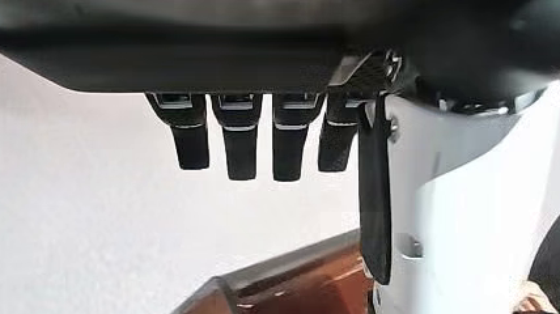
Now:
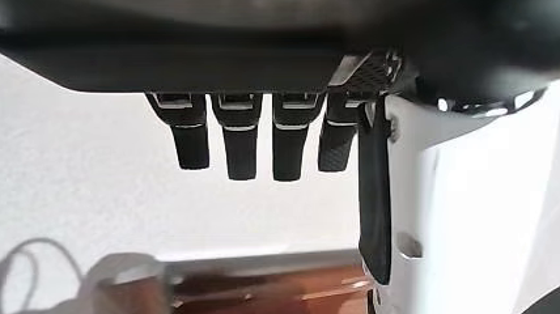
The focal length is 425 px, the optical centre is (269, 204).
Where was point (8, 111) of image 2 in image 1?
[21, 204]
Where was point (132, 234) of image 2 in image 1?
[165, 281]
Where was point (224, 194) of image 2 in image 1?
[236, 220]
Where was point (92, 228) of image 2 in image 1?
[127, 286]
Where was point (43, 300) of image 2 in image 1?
out of view
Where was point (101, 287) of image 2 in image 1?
out of view
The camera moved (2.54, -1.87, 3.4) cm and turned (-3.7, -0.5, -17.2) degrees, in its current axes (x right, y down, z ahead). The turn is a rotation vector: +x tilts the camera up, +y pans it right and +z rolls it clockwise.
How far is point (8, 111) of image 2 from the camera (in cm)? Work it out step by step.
In image 1: (21, 204)
Lens distortion: small
Without the rotation = (21, 204) rotated by (3.7, 0.5, 17.2) degrees = (39, 104)
Parallax in x = 39 - 8 = 31 px
Pixels from centre = 39 - 269 = -230 px
Depth = (focal length * move right - pixels from centre * move ahead) / parallax = (425 * 2.54 - (-230) * 3.4) / 31 = (1079.5 - (-782)) / 31 = 1861.5 / 31 = 60.0 cm
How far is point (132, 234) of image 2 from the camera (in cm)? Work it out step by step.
In image 1: (165, 281)
Lens distortion: small
Without the rotation = (165, 281) rotated by (3.7, 0.5, 17.2) degrees = (156, 220)
Parallax in x = 156 - 132 = 24 px
Pixels from centre = 156 - 269 = -113 px
Depth = (focal length * move right - pixels from centre * move ahead) / parallax = (425 * 2.54 - (-113) * 3.4) / 24 = (1079.5 - (-384.2)) / 24 = 1463.7 / 24 = 61.0 cm
